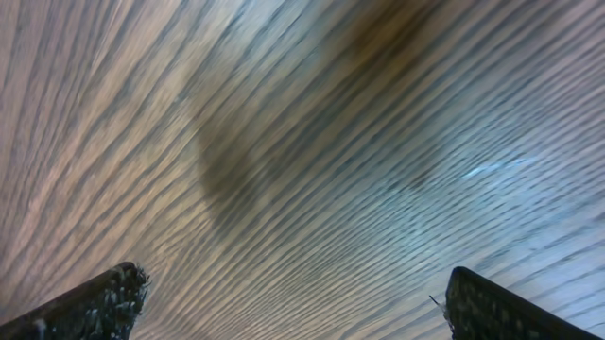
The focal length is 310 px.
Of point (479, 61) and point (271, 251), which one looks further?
point (271, 251)

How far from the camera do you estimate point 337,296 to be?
153 mm

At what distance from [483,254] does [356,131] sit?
0.076 metres

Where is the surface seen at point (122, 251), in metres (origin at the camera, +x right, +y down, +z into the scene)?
(-0.095, 0.045, 0.163)

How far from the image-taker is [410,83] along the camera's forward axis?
9.9 centimetres

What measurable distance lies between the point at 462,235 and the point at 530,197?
2.8cm

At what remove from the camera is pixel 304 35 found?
0.098 m

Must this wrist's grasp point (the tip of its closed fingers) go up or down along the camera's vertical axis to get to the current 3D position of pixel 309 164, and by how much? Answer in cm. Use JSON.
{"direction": "up", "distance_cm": 3.6}

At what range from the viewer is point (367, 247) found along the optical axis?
135mm

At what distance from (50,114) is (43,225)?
0.237ft

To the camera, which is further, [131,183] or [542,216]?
[131,183]

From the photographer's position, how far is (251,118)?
0.114 m

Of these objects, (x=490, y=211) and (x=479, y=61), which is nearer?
(x=479, y=61)

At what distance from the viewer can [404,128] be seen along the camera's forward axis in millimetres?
107

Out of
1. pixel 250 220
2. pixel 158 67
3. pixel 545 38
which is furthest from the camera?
pixel 250 220

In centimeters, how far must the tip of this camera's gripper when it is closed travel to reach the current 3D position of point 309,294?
6.8

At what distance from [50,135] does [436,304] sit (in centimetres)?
19.2

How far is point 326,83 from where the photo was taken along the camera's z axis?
0.340 ft

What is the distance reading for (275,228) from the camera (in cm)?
13.8

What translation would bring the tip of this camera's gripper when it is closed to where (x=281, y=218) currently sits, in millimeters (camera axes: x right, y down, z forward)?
(-8, -13, 40)

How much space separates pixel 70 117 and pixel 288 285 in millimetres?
124

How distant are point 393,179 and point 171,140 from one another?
90 mm

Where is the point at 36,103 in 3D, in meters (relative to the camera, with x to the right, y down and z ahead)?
(-0.110, -0.027, 0.127)

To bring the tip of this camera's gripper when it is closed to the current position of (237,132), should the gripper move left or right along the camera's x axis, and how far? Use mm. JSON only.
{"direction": "left", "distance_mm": 24}

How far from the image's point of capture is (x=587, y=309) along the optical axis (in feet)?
0.432

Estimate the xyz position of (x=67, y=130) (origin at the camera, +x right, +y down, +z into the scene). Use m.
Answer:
(-0.100, -0.016, 0.131)

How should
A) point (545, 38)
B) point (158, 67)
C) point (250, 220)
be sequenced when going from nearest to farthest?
point (545, 38) → point (158, 67) → point (250, 220)
